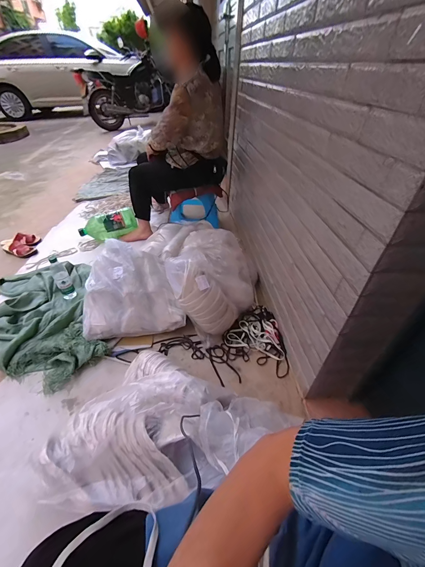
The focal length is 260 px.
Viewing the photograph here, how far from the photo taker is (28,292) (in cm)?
119.6

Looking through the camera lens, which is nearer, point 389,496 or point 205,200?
point 389,496

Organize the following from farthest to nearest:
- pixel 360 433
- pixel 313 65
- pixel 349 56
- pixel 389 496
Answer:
1. pixel 313 65
2. pixel 349 56
3. pixel 360 433
4. pixel 389 496

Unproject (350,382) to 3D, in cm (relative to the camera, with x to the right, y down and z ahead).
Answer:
(43.0, 30.9, 80.5)

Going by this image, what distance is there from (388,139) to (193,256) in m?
0.68

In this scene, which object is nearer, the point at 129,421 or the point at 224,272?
the point at 129,421

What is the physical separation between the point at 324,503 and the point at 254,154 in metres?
1.41

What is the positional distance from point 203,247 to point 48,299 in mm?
777

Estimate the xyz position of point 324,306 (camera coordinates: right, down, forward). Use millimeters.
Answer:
(305, 62, 704)

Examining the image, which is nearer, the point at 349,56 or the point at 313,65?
the point at 349,56

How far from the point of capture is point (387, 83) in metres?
0.46

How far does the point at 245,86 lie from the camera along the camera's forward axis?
144.1 cm

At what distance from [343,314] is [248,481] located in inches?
19.14

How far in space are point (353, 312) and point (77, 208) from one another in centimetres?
214.6

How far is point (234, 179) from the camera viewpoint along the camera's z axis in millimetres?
1831

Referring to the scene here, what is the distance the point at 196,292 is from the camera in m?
0.96

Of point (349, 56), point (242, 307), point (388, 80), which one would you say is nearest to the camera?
point (388, 80)

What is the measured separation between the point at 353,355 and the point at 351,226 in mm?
383

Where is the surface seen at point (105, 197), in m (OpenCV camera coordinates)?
(-0.884, -0.712, 2.135)

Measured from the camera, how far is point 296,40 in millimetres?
817

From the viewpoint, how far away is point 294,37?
82.8cm

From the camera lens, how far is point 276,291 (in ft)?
3.54

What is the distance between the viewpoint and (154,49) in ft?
5.30
